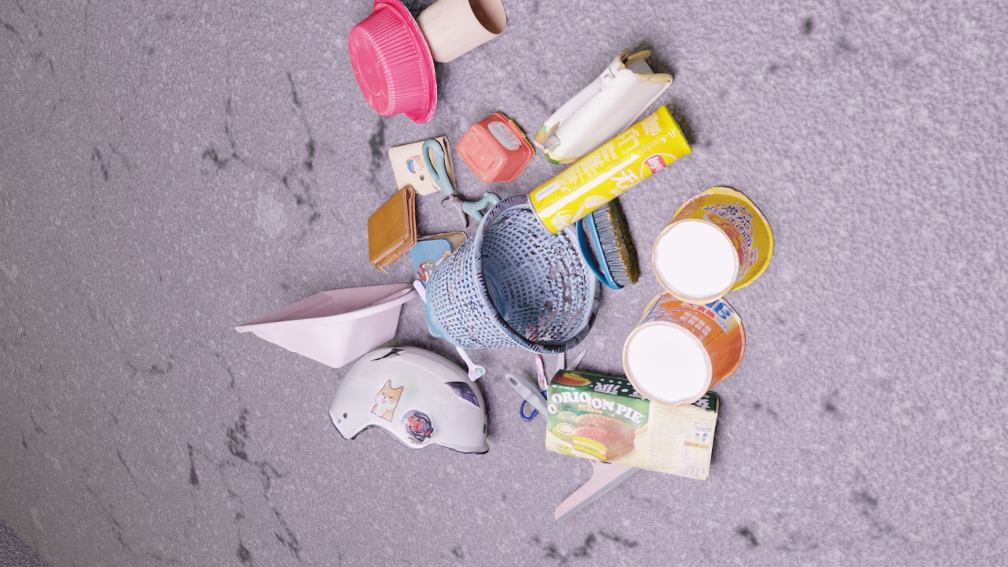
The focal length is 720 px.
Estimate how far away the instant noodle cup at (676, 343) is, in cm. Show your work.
Edges: (622, 349), (744, 349)
Real size ~ 16.5 cm
Size in the image = 744 - 622 = 122 px
Distance = focal length * real size / size in the image = 720 * 16.5 / 122 = 97.4 cm
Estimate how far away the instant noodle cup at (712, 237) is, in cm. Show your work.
Edges: (658, 281), (761, 212)
Real size ~ 15.7 cm
Size in the image = sqrt((761 - 658)**2 + (281 - 212)**2) = 124 px
Distance = focal length * real size / size in the image = 720 * 15.7 / 124 = 91.2 cm
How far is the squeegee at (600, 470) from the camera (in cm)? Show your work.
Edges: (509, 372), (562, 520)
Real size ~ 25.0 cm
Size in the image = sqrt((562 - 509)**2 + (520 - 372)**2) = 157 px
Distance = focal length * real size / size in the image = 720 * 25.0 / 157 = 114.6 cm
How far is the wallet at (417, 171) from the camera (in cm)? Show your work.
Edges: (393, 173), (451, 161)
Real size ~ 9.7 cm
Size in the image = sqrt((451 - 393)**2 + (173 - 161)**2) = 59 px
Distance = focal length * real size / size in the image = 720 * 9.7 / 59 = 118.4 cm
